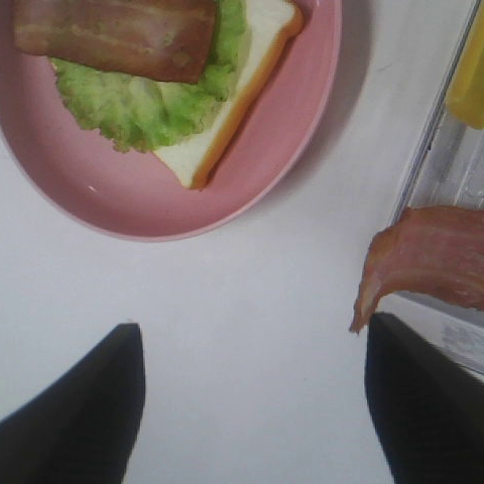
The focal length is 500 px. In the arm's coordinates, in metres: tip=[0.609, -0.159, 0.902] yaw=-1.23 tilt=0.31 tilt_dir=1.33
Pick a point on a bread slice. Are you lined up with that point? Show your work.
Bread slice: pixel (274, 20)
Going straight down, the gripper lands at: (319, 224)
Offset right in the picture ≈ -0.024 m
Offset up in the picture ≈ 0.103 m
Picture right, in the arm's axes = (cos(yaw), sin(yaw)) = (cos(-1.23), sin(-1.23)) = (0.334, -0.942)
Picture up, in the arm's axes = (-sin(yaw), cos(yaw)) = (0.942, 0.334)
Move = offset right · picture right + offset up · picture up = -0.024 · (0.334, -0.942) + 0.103 · (0.942, 0.334) = (0.089, 0.057) m
New position = tip + move = (0.609, -0.159) + (0.089, 0.057) = (0.698, -0.102) m
Length of the move = √(0.089² + 0.057²) = 0.106 m
Lined up (within 0.02 m)? 0.106 ≥ 0.02, so no
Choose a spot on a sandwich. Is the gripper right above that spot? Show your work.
Sandwich: pixel (176, 101)
Going straight down, the gripper lands at: (319, 224)
Offset right in the picture ≈ -0.074 m
Offset up in the picture ≈ 0.064 m
Picture right, in the arm's axes = (cos(yaw), sin(yaw)) = (cos(-1.23), sin(-1.23)) = (0.334, -0.942)
Picture up, in the arm's axes = (-sin(yaw), cos(yaw)) = (0.942, 0.334)
Move = offset right · picture right + offset up · picture up = -0.074 · (0.334, -0.942) + 0.064 · (0.942, 0.334) = (0.036, 0.091) m
New position = tip + move = (0.609, -0.159) + (0.036, 0.091) = (0.645, -0.068) m
Length of the move = √(0.036² + 0.091²) = 0.098 m
Lined up (within 0.02 m)? 0.098 ≥ 0.02, so no
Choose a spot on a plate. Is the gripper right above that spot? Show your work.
Plate: pixel (124, 194)
Going straight down, the gripper lands at: (319, 224)
Offset right in the picture ≈ -0.115 m
Offset up in the picture ≈ 0.012 m
Picture right, in the arm's axes = (cos(yaw), sin(yaw)) = (cos(-1.23), sin(-1.23)) = (0.334, -0.942)
Picture up, in the arm's axes = (-sin(yaw), cos(yaw)) = (0.942, 0.334)
Move = offset right · picture right + offset up · picture up = -0.115 · (0.334, -0.942) + 0.012 · (0.942, 0.334) = (-0.027, 0.112) m
New position = tip + move = (0.609, -0.159) + (-0.027, 0.112) = (0.582, -0.047) m
Length of the move = √((-0.027)² + 0.112²) = 0.115 m
Lined up (within 0.02 m)? 0.115 ≥ 0.02, so no
